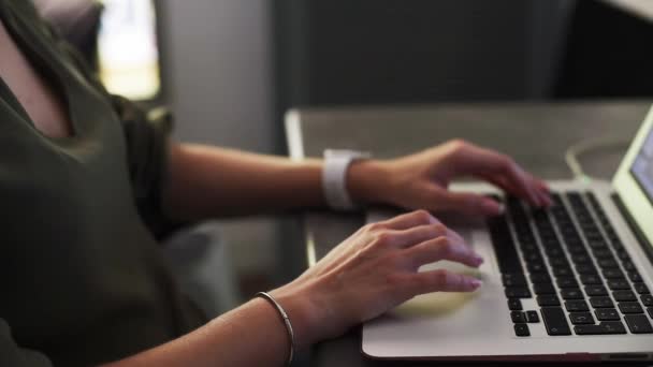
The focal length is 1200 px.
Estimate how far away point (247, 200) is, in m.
1.16
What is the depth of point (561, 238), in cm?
100.6
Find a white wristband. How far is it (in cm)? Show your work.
Pixel: (338, 177)
Edges: (335, 209), (342, 150)
Span in pixels = sqrt((342 - 335)^2 + (209 - 150)^2) = 59 px
Real span ≈ 5.5 cm
Distance from the camera = focal length * real span / span in pixels = 1200 * 5.5 / 59 = 111.9 cm
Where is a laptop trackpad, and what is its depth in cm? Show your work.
Pixel: (451, 298)
Edges: (422, 316), (482, 219)
Span in pixels = sqrt((482 - 422)^2 + (316 - 219)^2) = 114 px
Real span ≈ 8.9 cm
Distance from the camera = focal length * real span / span in pixels = 1200 * 8.9 / 114 = 93.7 cm
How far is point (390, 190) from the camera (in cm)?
108.0
